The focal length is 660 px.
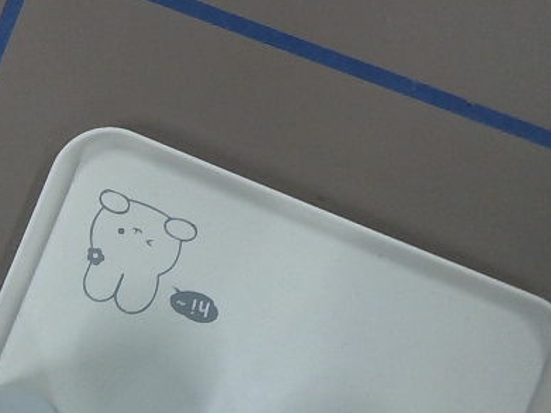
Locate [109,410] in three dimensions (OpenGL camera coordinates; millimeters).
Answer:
(-95, -117, -376)

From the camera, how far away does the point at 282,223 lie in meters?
0.38

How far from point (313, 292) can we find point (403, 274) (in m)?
0.05

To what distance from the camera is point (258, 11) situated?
376 millimetres

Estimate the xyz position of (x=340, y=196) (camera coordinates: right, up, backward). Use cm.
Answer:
(3.7, 0.6, -38.2)

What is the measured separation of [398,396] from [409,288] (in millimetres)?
61

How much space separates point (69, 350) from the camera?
1.225 feet

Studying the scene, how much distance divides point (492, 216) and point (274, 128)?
13.3 centimetres

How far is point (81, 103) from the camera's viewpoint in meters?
0.37

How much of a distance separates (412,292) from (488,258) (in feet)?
0.15

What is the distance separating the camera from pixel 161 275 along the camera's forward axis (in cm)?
37.6

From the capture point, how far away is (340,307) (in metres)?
0.38

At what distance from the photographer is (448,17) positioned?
1.256ft

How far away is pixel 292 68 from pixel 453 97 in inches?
3.66

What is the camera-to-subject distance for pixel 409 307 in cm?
38.4

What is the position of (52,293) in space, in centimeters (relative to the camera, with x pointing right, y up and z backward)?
(-12.9, -5.1, -37.2)

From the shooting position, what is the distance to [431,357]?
386 millimetres

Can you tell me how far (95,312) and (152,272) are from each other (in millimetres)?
40
